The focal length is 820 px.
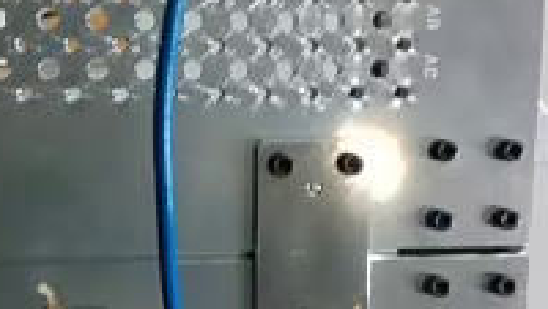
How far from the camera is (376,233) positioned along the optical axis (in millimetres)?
369

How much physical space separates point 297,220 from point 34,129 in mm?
118

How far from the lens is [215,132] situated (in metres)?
0.35

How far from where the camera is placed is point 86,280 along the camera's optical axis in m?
0.34

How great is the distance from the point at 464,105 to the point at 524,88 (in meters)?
0.03

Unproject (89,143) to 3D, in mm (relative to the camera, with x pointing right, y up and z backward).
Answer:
(-77, 5, -342)

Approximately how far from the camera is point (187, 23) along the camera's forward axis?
0.35 metres

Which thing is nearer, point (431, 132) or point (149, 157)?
point (149, 157)

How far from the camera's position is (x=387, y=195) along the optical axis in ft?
1.21

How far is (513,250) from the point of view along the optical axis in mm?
385

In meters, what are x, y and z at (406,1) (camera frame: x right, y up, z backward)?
(0.056, 0.065, -0.366)

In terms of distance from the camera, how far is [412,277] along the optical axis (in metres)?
0.37

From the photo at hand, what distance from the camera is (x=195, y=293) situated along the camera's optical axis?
35.4cm

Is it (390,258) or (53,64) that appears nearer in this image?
(53,64)

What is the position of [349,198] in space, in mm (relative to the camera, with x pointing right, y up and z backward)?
(32, -19, -360)

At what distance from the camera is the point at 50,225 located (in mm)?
340

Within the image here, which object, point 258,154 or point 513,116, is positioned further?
point 513,116

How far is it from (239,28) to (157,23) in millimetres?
35

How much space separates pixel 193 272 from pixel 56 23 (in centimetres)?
12.0

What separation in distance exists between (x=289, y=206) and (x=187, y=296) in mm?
59

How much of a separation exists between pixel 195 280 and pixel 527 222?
0.493 feet
